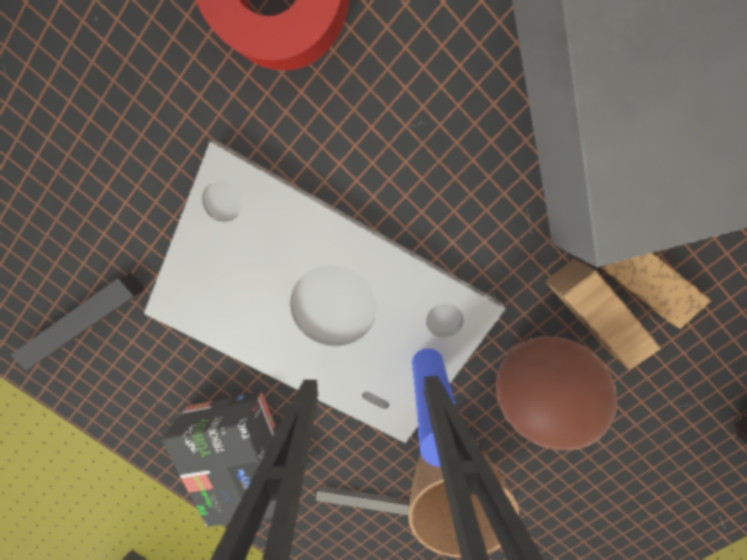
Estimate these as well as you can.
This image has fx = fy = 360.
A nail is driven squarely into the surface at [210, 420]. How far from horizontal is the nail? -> 0 deg
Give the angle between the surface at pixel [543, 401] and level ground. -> 38 deg
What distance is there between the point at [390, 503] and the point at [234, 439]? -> 12cm
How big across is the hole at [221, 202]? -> 2cm
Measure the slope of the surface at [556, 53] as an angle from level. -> 90 deg
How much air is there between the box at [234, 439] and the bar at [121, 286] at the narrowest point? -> 8cm
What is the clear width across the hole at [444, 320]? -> 2cm
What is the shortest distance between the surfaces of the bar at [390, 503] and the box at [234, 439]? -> 2cm
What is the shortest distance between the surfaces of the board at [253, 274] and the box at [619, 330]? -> 3cm
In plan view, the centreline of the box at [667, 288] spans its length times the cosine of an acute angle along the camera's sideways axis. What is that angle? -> 35 deg
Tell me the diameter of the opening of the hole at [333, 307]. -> 5cm
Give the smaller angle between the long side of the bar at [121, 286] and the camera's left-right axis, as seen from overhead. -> 33 deg
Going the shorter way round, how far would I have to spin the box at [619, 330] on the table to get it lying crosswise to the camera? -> 46 deg
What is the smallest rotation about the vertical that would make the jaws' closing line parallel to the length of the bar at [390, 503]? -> 10 deg
